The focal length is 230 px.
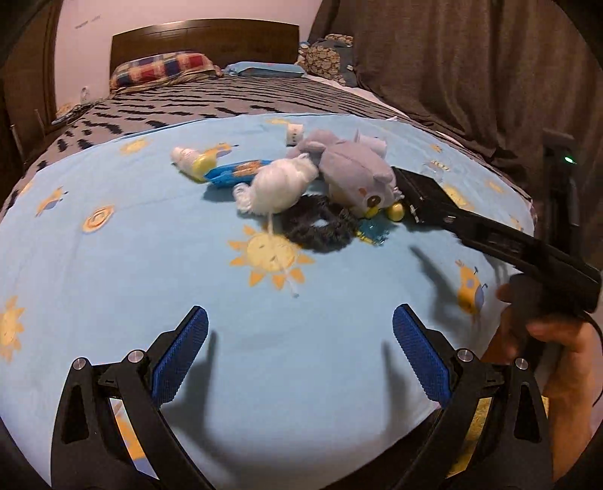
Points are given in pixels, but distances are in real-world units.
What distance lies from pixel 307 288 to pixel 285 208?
7.2 centimetres

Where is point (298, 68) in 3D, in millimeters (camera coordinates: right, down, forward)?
(-22, -1262, 1333)

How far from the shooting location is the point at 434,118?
0.93m

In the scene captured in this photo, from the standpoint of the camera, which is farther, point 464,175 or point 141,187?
point 464,175

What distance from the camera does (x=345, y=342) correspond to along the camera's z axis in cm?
13.2

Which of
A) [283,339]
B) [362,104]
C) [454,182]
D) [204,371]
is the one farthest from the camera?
[362,104]

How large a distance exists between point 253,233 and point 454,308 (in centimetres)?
18.0

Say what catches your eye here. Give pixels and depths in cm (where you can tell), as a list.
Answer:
- dark fuzzy ring [320,226]
- crumpled blue wrapper [236,173]: 20.4 cm

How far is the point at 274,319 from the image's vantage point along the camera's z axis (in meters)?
0.14

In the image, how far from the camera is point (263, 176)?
179 millimetres

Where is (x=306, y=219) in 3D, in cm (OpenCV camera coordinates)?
(0.4, -2.0, 19.4)

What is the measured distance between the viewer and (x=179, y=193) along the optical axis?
0.713 feet

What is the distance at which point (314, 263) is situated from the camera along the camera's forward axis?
174mm

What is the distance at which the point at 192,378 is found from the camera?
101 millimetres

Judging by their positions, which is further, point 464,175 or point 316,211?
point 464,175

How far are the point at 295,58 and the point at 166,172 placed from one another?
190.0 centimetres

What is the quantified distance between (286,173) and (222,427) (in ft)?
0.58

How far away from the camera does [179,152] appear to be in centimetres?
25.0
